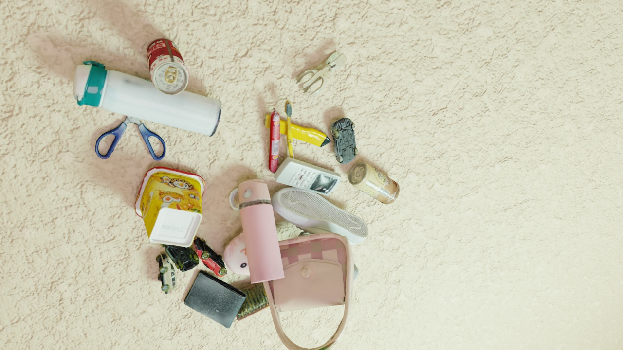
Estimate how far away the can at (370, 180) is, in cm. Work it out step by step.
Opposite edges: (350, 168), (397, 196)
Actual size ≈ 12.1 cm
Size in pixels = sqrt((397 - 350)^2 + (196 - 168)^2) = 55 px
Focal length ≈ 450 px
Distance = focal length * actual size / size in pixels = 450 * 12.1 / 55 = 99.0 cm
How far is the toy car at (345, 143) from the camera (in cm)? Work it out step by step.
Opposite edges: (341, 118), (348, 162)
Actual size ≈ 9.4 cm
Size in pixels = sqrt((348 - 341)^2 + (162 - 118)^2) = 45 px
Distance = focal length * actual size / size in pixels = 450 * 9.4 / 45 = 94.0 cm
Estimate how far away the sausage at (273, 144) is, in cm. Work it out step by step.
Opposite edges: (274, 109), (273, 173)
Actual size ≈ 12.5 cm
Size in pixels = sqrt((274 - 273)^2 + (173 - 109)^2) = 64 px
Distance = focal length * actual size / size in pixels = 450 * 12.5 / 64 = 87.9 cm
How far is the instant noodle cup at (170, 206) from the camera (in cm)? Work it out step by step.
Opposite edges: (170, 168), (170, 245)
Actual size ≈ 14.1 cm
Size in pixels = 245 - 168 = 77 px
Distance = focal length * actual size / size in pixels = 450 * 14.1 / 77 = 82.4 cm
